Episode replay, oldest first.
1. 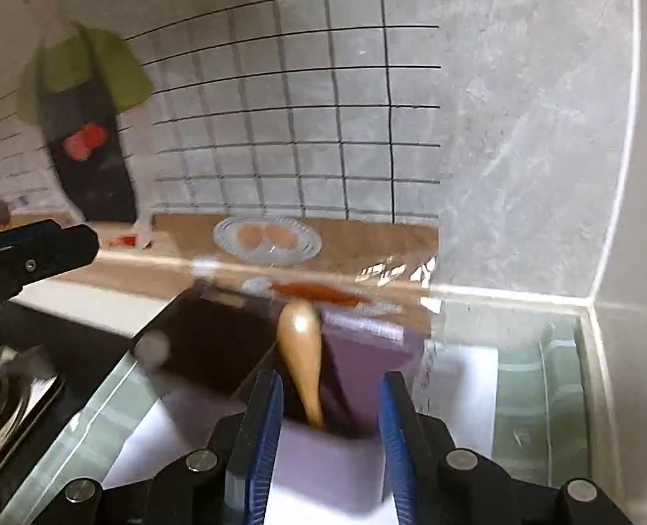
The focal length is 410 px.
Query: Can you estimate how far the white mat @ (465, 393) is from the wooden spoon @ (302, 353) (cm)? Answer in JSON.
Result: {"answer_cm": 15.9}
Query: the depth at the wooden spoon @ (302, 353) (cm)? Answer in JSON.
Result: {"answer_cm": 25.9}
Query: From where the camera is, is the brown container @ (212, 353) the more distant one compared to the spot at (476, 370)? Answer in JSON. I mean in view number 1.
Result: {"answer": false}
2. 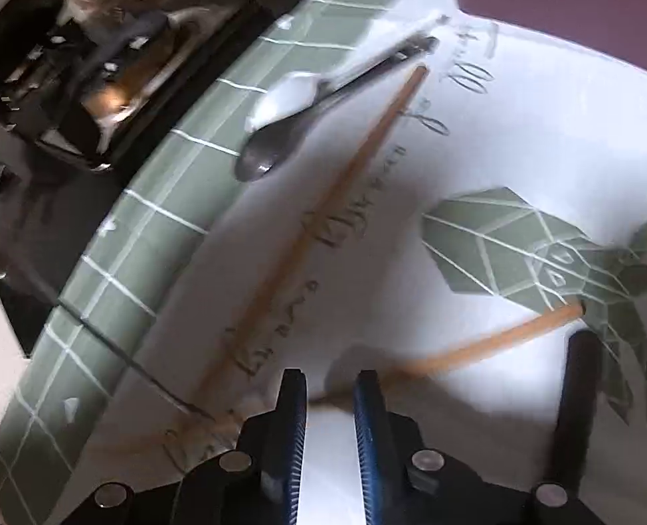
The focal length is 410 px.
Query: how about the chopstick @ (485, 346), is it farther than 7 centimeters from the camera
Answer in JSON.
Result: {"answer": true}
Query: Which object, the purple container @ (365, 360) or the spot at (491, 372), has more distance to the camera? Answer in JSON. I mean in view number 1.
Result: {"answer": "spot at (491, 372)"}
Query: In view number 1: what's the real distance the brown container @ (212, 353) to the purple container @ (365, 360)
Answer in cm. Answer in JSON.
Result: {"answer_cm": 10.1}
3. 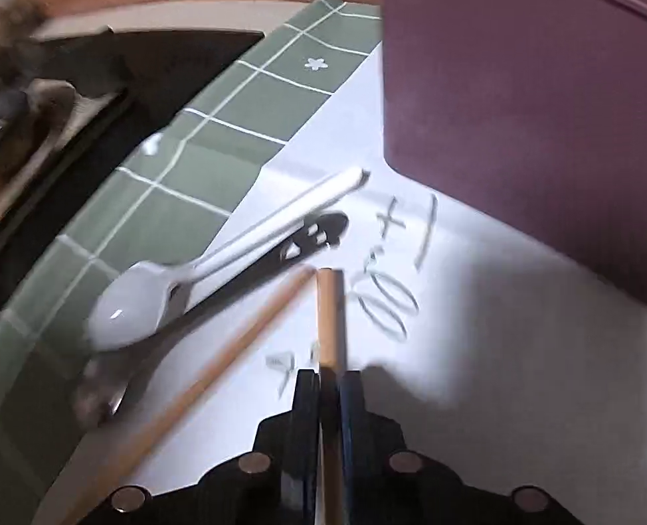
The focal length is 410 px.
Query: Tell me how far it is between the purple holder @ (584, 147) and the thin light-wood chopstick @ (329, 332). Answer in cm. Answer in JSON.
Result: {"answer_cm": 10.6}
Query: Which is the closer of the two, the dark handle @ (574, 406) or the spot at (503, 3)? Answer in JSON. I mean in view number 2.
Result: {"answer": "dark handle @ (574, 406)"}
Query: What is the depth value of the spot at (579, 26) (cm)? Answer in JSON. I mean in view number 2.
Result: {"answer_cm": 15.9}
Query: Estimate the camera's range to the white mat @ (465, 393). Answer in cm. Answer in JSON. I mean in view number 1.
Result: {"answer_cm": 32.3}
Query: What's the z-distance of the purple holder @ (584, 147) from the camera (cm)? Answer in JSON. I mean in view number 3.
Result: {"answer_cm": 10.6}
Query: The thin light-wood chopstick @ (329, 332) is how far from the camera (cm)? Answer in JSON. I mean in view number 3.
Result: {"answer_cm": 14.0}
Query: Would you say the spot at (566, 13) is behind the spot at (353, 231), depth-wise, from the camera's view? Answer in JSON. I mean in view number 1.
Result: {"answer": false}
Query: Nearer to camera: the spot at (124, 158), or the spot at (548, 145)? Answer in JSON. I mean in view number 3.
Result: {"answer": "spot at (548, 145)"}
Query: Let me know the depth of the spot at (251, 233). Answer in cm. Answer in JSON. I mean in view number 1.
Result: {"answer_cm": 40.1}
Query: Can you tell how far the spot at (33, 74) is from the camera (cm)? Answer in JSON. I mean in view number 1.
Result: {"answer_cm": 37.5}
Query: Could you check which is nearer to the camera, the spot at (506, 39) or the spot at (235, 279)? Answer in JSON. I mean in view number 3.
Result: {"answer": "spot at (506, 39)"}
